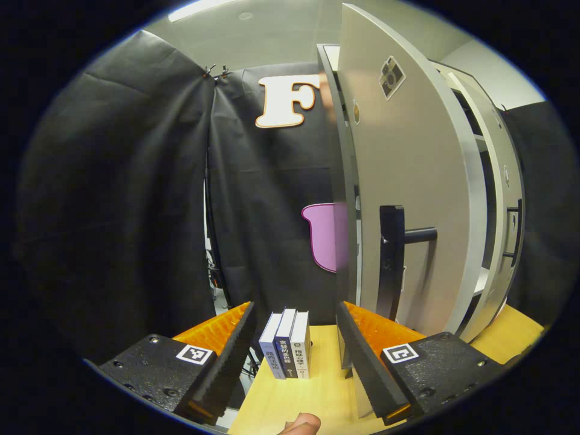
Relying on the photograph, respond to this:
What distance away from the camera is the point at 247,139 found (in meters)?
0.654

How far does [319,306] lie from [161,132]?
899 millimetres

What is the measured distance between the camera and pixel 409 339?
0.071 m

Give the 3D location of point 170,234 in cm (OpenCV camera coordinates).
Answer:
(-35.9, 5.5, 50.0)

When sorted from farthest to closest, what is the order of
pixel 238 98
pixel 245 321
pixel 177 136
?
pixel 238 98, pixel 177 136, pixel 245 321

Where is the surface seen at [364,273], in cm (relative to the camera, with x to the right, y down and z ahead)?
(12.8, 11.0, 30.5)

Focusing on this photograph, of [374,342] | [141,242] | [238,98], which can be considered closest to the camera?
[374,342]

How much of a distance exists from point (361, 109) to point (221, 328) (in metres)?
0.325

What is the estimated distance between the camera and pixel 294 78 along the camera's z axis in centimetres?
60.2

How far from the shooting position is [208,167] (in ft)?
2.058

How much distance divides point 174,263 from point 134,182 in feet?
0.977

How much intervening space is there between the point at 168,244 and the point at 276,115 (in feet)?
2.029

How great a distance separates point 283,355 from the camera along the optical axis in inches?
15.56

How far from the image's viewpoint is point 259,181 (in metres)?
0.663

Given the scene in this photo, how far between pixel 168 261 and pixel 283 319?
393 millimetres

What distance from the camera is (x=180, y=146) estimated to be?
1.670 feet

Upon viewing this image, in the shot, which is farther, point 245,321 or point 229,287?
point 229,287

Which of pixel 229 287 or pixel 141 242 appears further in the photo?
pixel 229 287

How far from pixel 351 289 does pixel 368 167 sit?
0.238m

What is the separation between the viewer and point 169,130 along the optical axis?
0.455 m

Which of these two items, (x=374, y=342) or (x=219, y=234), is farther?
(x=219, y=234)

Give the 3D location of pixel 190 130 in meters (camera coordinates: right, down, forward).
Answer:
(-0.341, -0.336, 0.535)

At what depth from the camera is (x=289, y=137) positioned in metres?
0.635
